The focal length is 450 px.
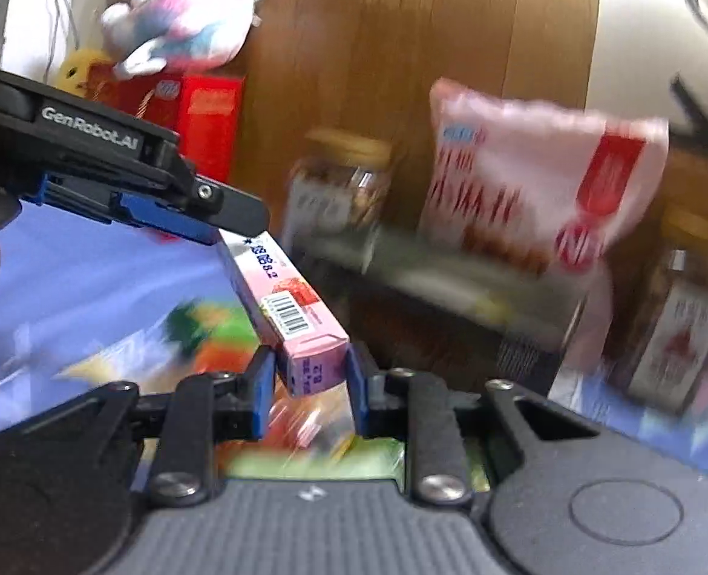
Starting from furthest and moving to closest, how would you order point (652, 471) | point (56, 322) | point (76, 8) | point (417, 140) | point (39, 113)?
1. point (76, 8)
2. point (417, 140)
3. point (56, 322)
4. point (39, 113)
5. point (652, 471)

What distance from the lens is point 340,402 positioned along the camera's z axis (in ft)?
0.839

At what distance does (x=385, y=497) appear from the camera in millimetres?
59

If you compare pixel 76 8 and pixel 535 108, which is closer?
pixel 535 108

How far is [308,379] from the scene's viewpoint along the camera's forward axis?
0.431 ft

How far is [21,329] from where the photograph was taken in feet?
0.847

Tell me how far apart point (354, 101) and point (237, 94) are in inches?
5.71

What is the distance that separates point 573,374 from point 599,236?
123mm

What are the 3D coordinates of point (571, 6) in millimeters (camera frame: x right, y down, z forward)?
(228, -274, 351)

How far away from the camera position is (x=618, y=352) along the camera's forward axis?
0.360 metres

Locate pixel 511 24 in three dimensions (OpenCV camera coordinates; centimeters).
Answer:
(16.7, -26.0, 38.1)

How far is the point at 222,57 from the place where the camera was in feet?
1.505

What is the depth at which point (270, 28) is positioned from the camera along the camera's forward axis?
49.4cm

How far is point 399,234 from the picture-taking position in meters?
0.405

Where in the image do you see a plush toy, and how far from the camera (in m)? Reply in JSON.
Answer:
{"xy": [182, 17], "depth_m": 0.386}

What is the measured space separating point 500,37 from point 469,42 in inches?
1.35

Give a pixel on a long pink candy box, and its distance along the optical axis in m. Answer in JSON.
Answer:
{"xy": [288, 310], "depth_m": 0.144}

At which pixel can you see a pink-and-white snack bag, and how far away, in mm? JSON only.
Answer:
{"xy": [533, 186], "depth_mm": 362}

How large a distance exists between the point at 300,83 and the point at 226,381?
48.5cm

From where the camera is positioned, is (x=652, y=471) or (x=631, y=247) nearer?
(x=652, y=471)
